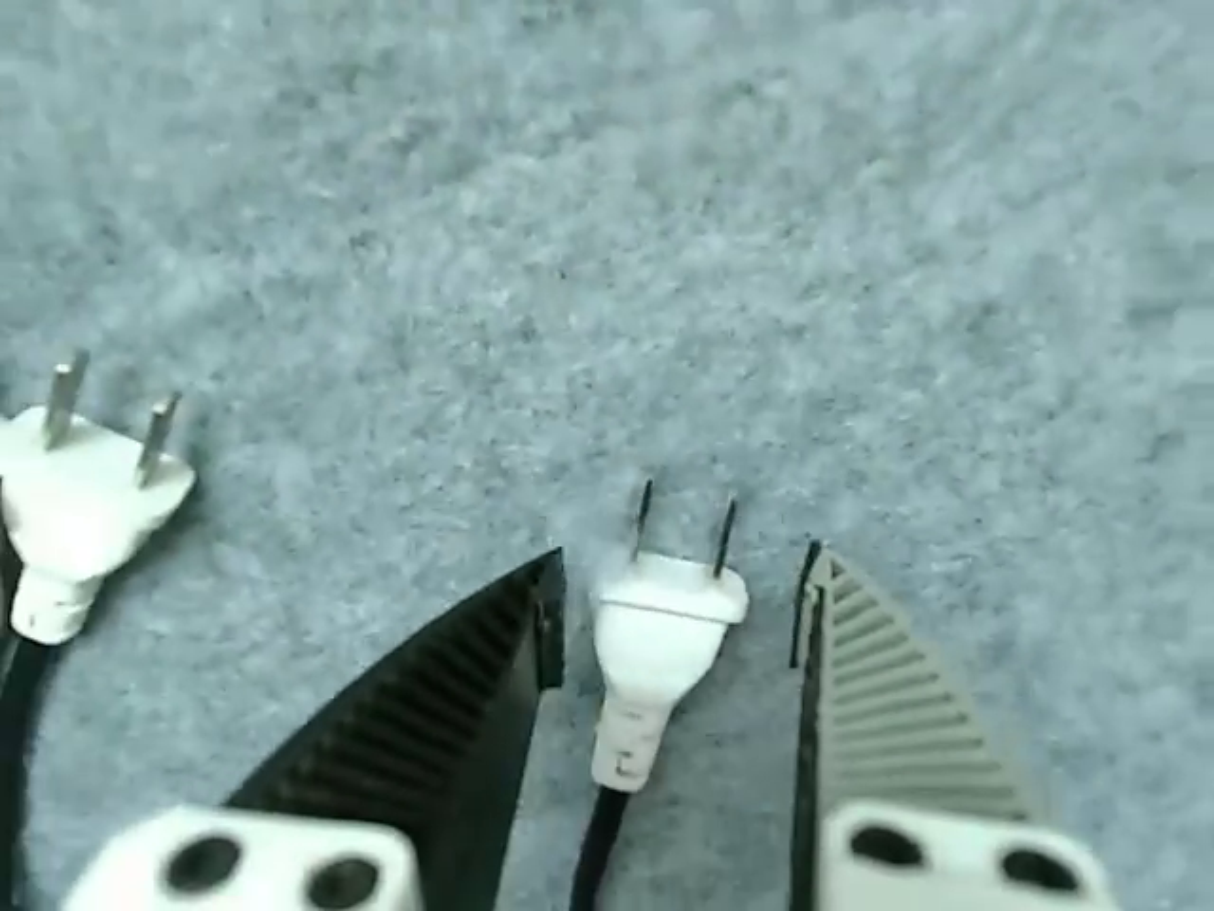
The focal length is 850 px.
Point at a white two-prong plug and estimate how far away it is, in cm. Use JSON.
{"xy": [664, 632], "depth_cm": 13.1}
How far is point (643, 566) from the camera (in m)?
0.133
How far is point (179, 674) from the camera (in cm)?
14.6
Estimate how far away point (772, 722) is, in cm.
14.8
